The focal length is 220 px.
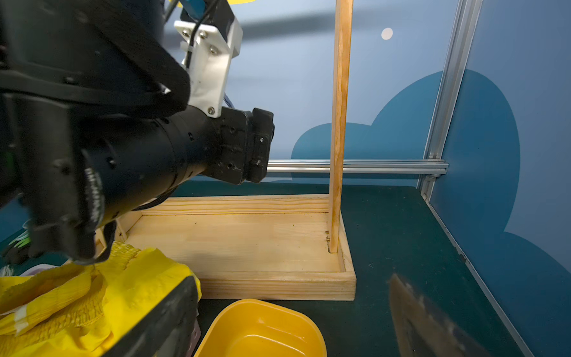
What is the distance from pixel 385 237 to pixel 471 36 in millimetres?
459

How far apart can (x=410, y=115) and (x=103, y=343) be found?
0.722 meters

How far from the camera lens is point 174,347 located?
0.088 metres

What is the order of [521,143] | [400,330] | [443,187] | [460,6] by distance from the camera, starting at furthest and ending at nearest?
[443,187], [460,6], [521,143], [400,330]

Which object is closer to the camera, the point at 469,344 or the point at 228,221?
the point at 469,344

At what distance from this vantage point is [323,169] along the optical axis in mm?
649

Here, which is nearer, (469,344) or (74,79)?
(469,344)

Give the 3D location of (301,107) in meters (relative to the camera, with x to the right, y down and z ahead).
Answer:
(0.046, -0.194, 0.615)

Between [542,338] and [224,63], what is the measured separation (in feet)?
1.797

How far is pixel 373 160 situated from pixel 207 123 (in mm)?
554

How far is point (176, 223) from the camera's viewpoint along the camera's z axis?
1.983ft

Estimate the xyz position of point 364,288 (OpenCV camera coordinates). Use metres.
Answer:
(0.153, 0.195, 0.417)

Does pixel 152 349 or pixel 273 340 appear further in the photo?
pixel 273 340

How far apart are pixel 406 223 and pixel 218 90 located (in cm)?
54.1

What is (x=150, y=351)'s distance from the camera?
7.4cm

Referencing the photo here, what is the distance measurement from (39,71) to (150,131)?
0.049 m

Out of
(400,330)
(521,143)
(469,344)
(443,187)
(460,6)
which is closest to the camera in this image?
(469,344)

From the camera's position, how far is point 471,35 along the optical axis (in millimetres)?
451

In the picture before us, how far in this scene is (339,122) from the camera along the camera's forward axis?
34.9cm

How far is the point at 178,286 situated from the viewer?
9.6 cm

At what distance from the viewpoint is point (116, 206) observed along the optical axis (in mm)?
121

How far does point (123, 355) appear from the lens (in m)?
0.068

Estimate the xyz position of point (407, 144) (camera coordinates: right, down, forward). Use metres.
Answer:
(0.355, -0.093, 0.611)
